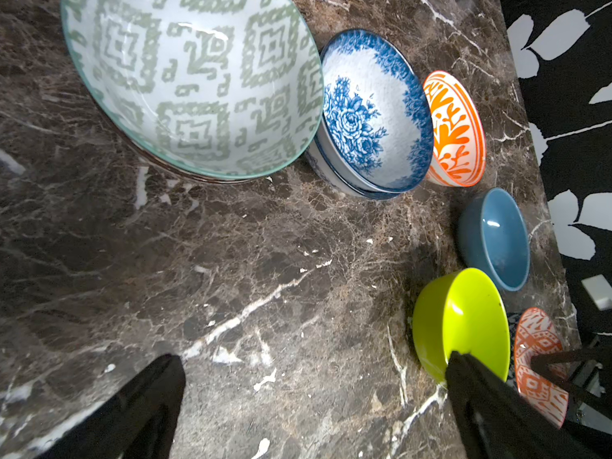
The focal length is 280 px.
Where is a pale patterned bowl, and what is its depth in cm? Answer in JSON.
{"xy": [195, 54], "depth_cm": 16.8}
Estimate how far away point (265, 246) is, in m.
0.21
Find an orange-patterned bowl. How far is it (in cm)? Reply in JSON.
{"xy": [459, 145], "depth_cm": 30.1}
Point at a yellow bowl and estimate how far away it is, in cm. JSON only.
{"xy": [459, 321], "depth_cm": 29.7}
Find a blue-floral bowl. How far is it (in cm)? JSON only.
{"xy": [374, 135], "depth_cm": 25.0}
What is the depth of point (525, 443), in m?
0.06
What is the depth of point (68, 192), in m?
0.15
